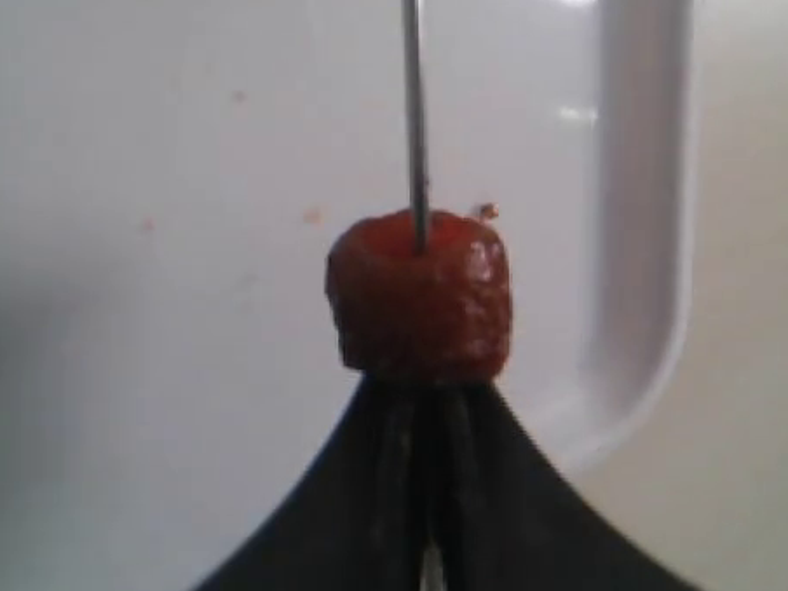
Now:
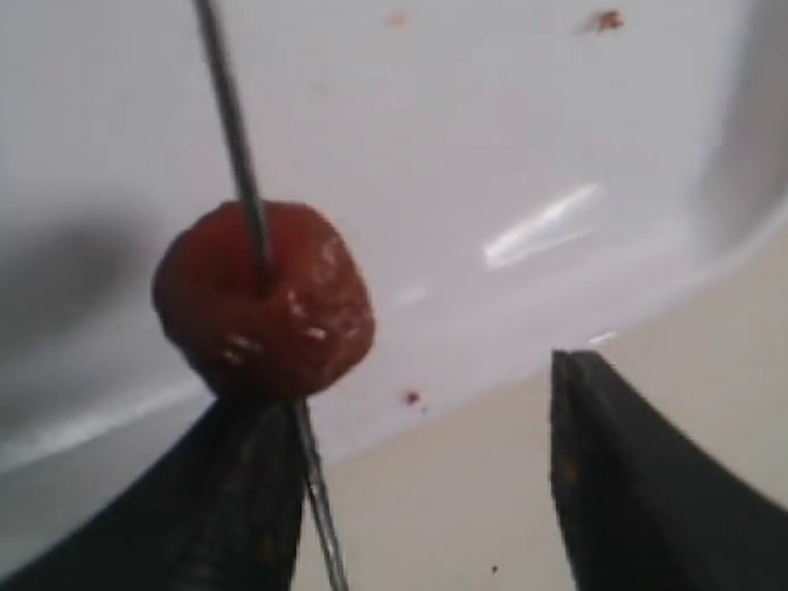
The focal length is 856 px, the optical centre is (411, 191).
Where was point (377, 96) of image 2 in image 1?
[297, 281]
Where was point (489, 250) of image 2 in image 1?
hidden
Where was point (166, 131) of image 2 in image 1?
[112, 320]
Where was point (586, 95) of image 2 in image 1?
hidden
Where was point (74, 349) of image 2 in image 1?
[15, 545]
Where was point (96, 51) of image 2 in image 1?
[55, 251]
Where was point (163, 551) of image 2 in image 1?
on the gripper
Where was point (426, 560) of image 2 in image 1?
out of view
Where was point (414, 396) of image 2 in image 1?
hidden
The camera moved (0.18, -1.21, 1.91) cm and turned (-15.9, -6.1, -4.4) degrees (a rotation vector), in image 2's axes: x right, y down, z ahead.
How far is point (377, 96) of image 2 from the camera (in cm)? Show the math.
In image 1: (297, 281)
Lens distortion: small
With the camera's turn undone = (297, 281) rotated by (15.9, 6.1, 4.4) degrees = (391, 36)
Shift in y = 36 − 96 = -60 px
Pixels from centre = 36 − 191 = -155 px
Depth = (focal length × move down − pixels from centre × move ahead) / shift = (856 × (-1.21) − (-155) × 1.91) / (-60) = (-1035.76 − (-296.05)) / (-60) = -739.71 / (-60) = 12.3 cm
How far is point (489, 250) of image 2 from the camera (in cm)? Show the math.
In image 1: hidden, so can't triangulate
Estimated depth ≈ 15.4 cm
